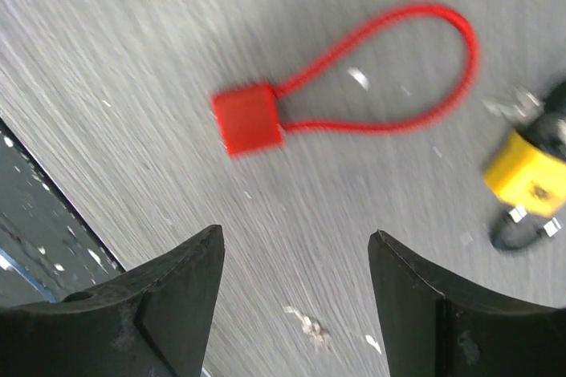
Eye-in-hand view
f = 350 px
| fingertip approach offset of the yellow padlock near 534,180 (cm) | 4.6 |
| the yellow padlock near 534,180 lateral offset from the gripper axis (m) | 0.132 right |
